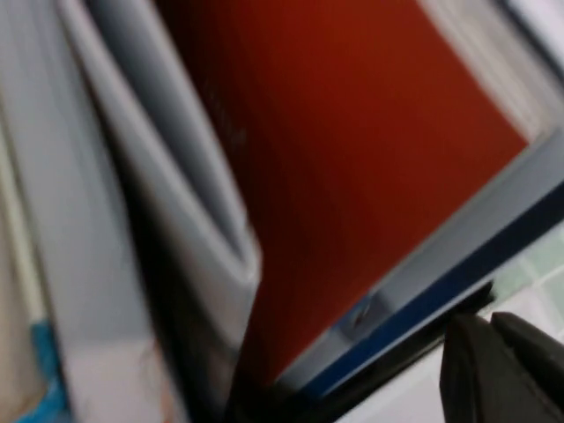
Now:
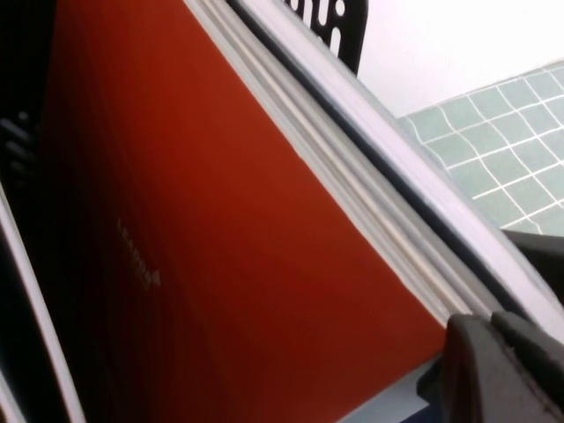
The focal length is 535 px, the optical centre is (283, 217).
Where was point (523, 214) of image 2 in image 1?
out of view
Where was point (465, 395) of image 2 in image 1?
on the gripper
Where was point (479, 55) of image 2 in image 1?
out of view
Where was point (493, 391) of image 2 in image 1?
on the gripper
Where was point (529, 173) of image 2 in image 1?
out of view
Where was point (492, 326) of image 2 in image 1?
on the gripper
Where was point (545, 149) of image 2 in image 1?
out of view
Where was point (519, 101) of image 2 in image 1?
out of view
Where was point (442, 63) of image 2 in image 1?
out of view
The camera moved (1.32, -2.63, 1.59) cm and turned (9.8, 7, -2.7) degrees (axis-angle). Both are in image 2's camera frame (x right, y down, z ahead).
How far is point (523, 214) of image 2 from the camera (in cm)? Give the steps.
Same point in image 1: out of view, so can't triangulate
Depth by eye ≈ 58.4 cm
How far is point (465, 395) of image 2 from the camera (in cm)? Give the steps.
Same point in image 1: it moves with the camera, so can't triangulate
Depth by eye ≈ 9.7 cm
